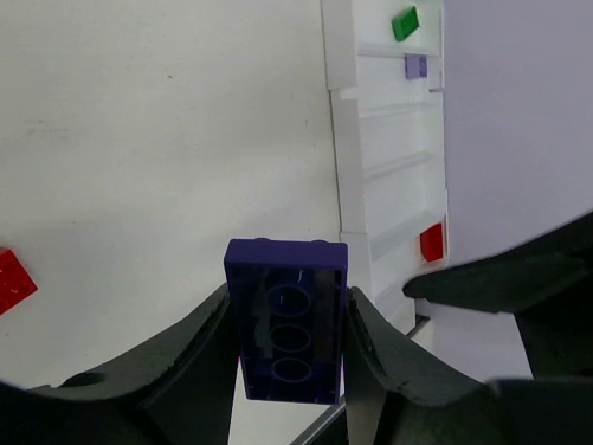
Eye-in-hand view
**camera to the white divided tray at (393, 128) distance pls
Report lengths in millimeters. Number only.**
686

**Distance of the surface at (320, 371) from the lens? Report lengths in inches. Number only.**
5.4

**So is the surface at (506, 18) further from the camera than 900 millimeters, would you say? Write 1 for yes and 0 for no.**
0

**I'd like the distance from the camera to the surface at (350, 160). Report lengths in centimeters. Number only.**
56.4

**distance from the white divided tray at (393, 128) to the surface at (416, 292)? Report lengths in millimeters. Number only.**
514

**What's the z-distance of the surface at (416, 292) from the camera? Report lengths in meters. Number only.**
0.210

